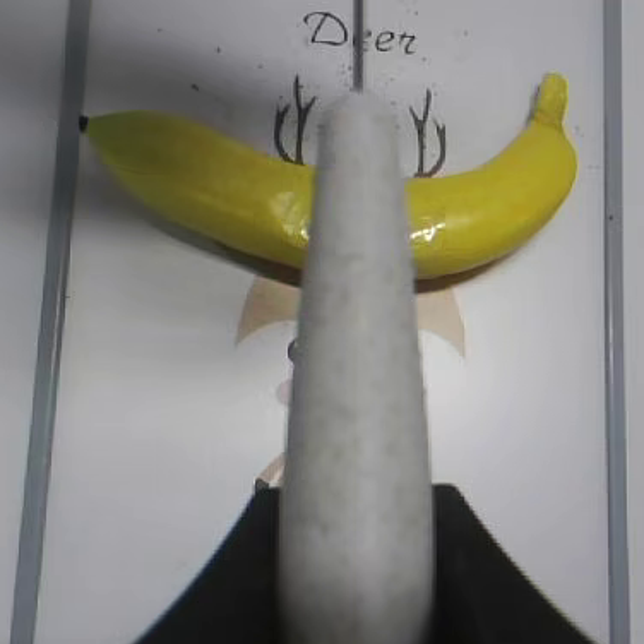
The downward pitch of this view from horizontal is 78 degrees.
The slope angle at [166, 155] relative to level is 9 degrees.
